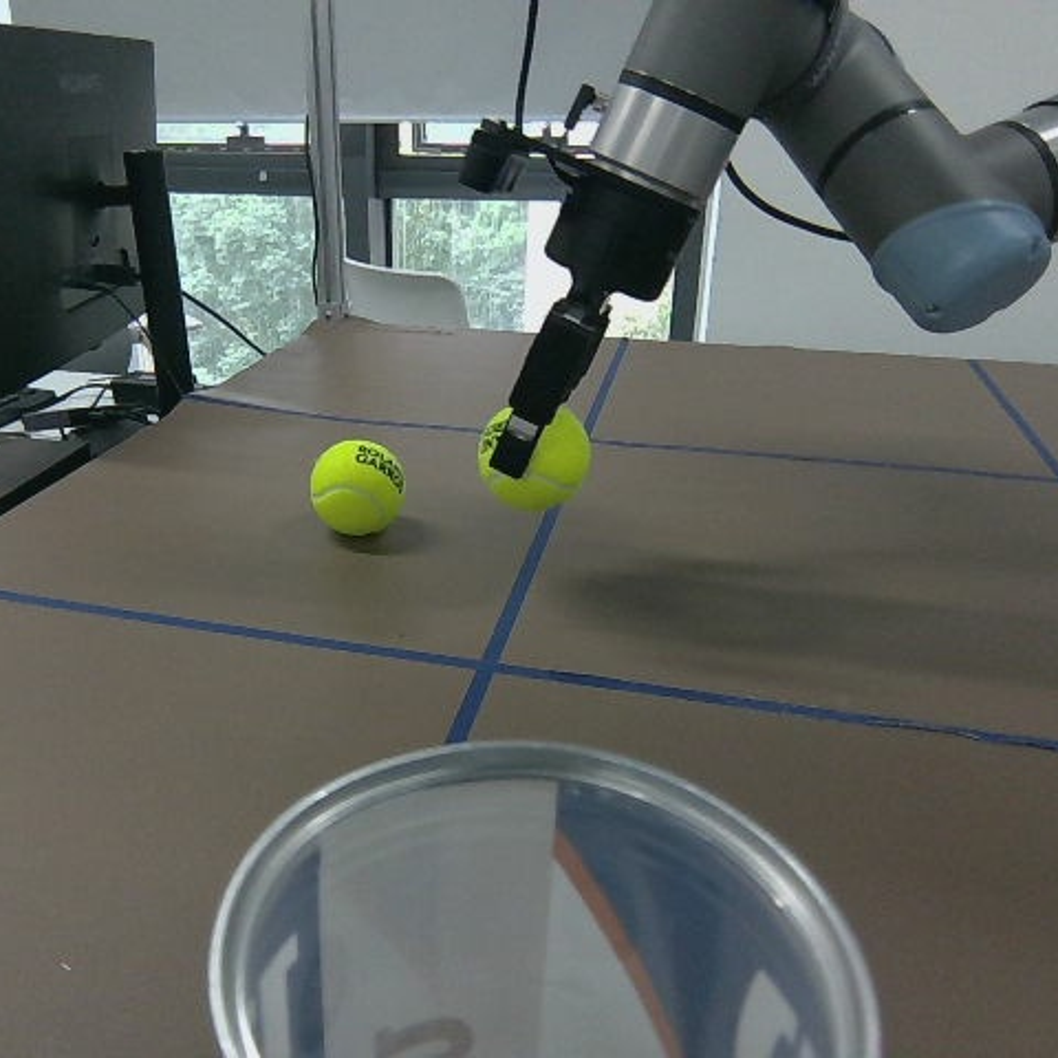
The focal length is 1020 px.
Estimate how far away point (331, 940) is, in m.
0.19
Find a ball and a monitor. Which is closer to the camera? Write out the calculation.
Ball: at (355, 483), depth ≈ 71.0 cm
Monitor: at (51, 208), depth ≈ 98.4 cm
Depths: 71.0 < 98.4
Closer: ball
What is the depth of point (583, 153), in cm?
53.8
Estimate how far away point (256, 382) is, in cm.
109.3
